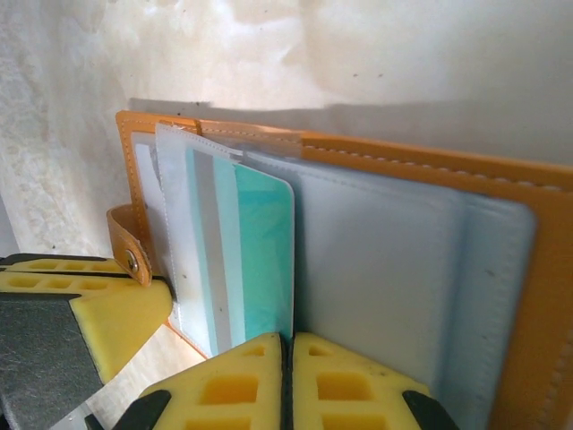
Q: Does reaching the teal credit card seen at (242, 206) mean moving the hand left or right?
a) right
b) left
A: b
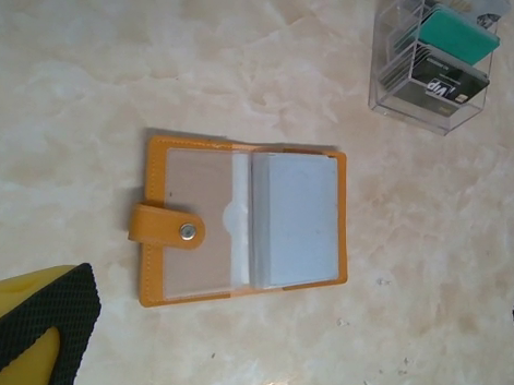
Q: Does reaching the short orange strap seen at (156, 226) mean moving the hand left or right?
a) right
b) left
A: b
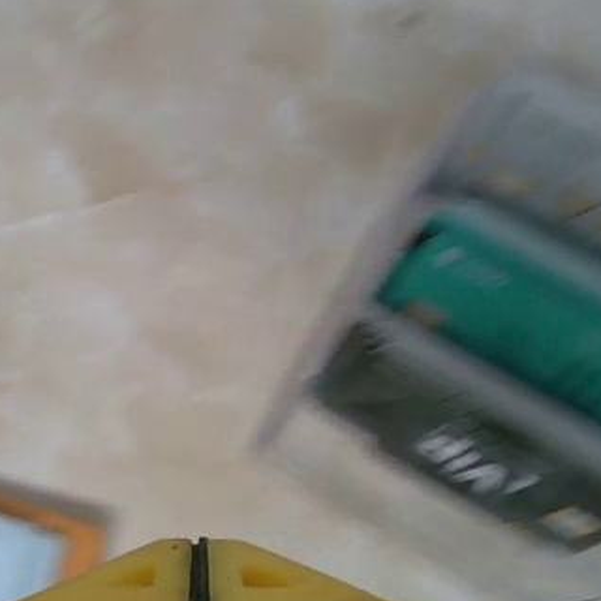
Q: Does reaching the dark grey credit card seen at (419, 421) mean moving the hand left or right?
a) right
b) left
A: a
